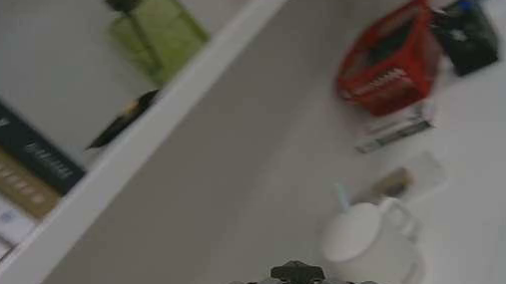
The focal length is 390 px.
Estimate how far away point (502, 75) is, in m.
0.619
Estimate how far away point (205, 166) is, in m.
0.551
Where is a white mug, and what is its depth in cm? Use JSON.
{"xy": [368, 244], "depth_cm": 40.8}
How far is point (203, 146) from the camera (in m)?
0.556
